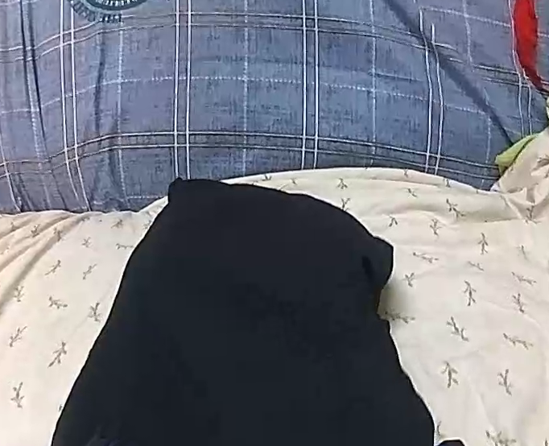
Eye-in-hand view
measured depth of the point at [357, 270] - 14 inches
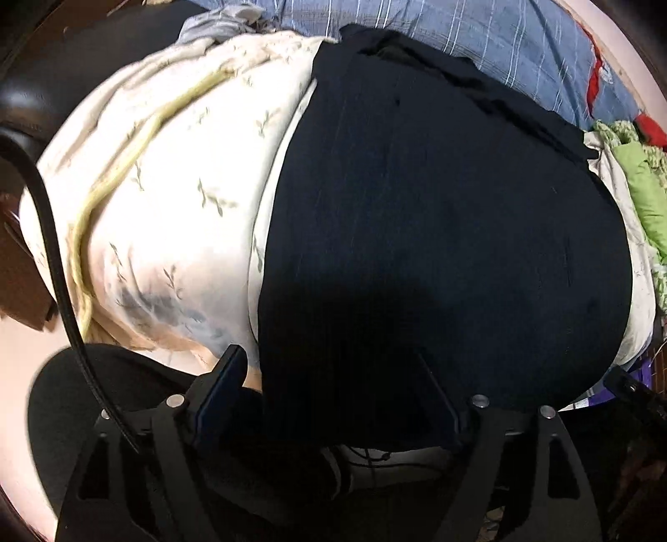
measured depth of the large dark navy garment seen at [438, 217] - 5 inches
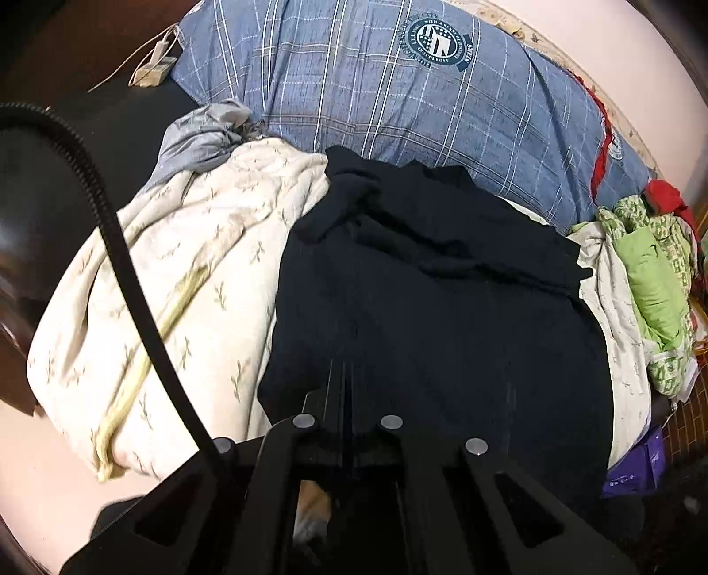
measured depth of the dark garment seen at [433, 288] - 9 inches
